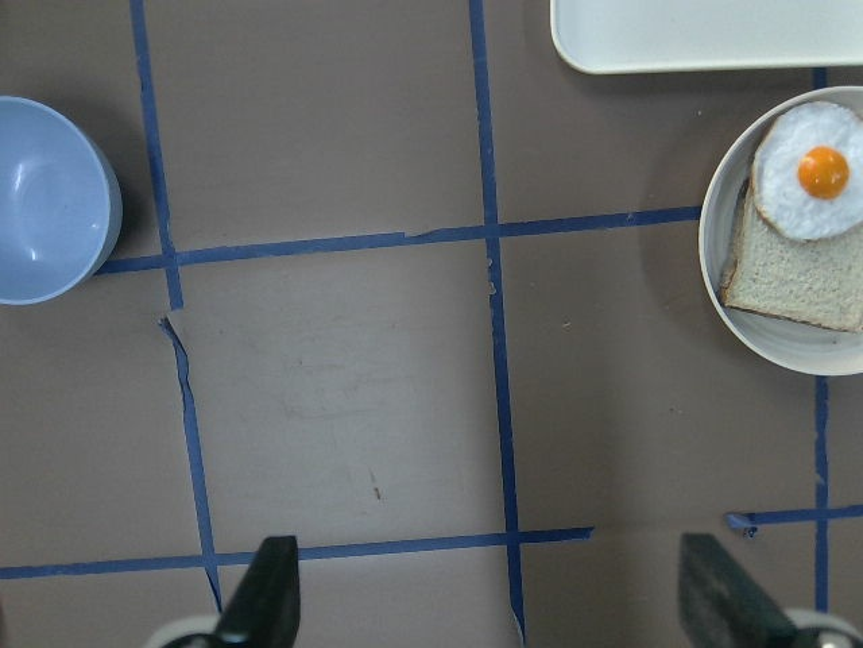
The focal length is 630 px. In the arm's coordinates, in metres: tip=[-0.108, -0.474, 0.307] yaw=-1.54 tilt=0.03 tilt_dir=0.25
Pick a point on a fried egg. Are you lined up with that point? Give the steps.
Fried egg: pixel (807, 168)
Going straight down, the gripper lands at: (458, 369)
Gap right in the picture ~ 0.237 m
Gap up in the picture ~ 0.139 m
Picture right, in the arm's axes = (cos(yaw), sin(yaw)) = (cos(-1.54), sin(-1.54)) = (0.031, -1.000)
Picture up, in the arm's axes = (-sin(yaw), cos(yaw)) = (1.000, 0.031)
Move = gap right * picture right + gap up * picture up = 0.237 * (0.031, -1.000) + 0.139 * (1.000, 0.031) = (0.146, -0.233) m
Goal = tip + move = (-0.108, -0.474) + (0.146, -0.233) = (0.038, -0.707) m
Length of the move = sqrt(0.146**2 + (-0.233)**2) = 0.275 m
Lined up (within 0.02 m)? 0.275 >= 0.02, so no
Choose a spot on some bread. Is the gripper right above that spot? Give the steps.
Bread: pixel (807, 282)
Going straight down, the gripper lands at: (458, 369)
Gap right in the picture ~ 0.247 m
Gap up in the picture ~ 0.060 m
Picture right, in the arm's axes = (cos(yaw), sin(yaw)) = (cos(-1.54), sin(-1.54)) = (0.031, -1.000)
Picture up, in the arm's axes = (-sin(yaw), cos(yaw)) = (1.000, 0.031)
Move = gap right * picture right + gap up * picture up = 0.247 * (0.031, -1.000) + 0.060 * (1.000, 0.031) = (0.068, -0.245) m
Goal = tip + move = (-0.108, -0.474) + (0.068, -0.245) = (-0.040, -0.719) m
Length of the move = sqrt(0.068**2 + (-0.245)**2) = 0.254 m
Lined up (within 0.02 m)? 0.254 >= 0.02, so no
